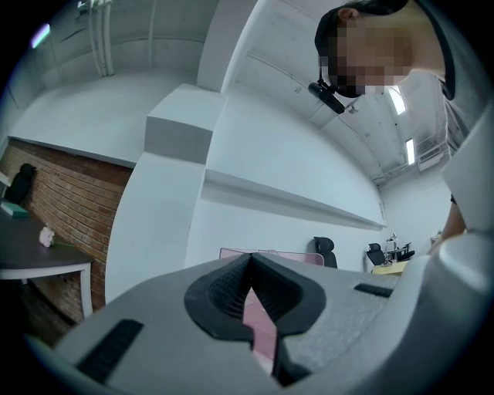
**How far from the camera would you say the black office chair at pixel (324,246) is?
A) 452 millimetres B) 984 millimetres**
B

